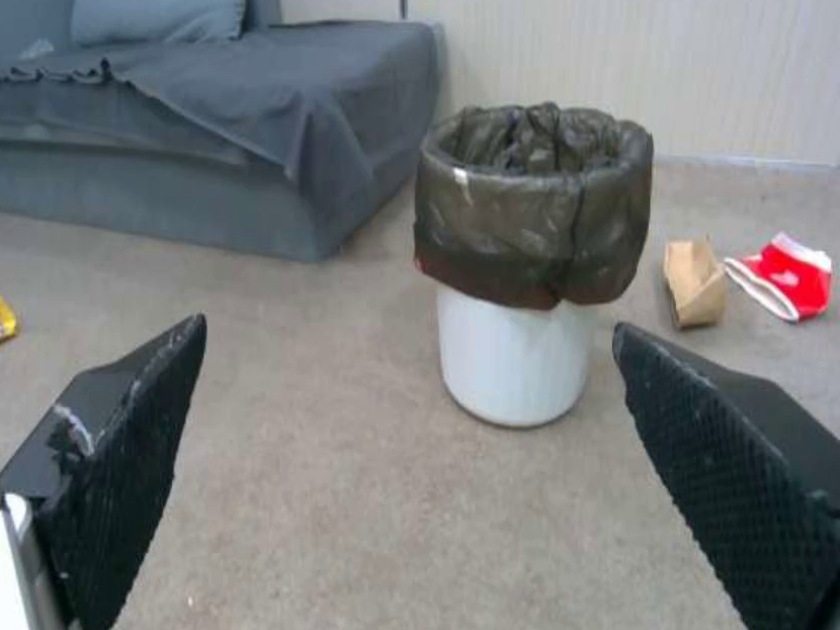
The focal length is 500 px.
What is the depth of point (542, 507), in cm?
54.9
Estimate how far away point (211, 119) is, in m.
0.952
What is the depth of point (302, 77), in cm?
90.9
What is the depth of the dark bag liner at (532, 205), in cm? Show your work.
Physical size ~ 25.2 cm
Edge pixels: (416, 197), (648, 213)
Size in the image = sqrt((648 - 416)**2 + (213 - 197)**2) = 233 px
Distance from the camera = focal length * physical size / size in the image = 500 * 25.2 / 233 = 54.1 cm
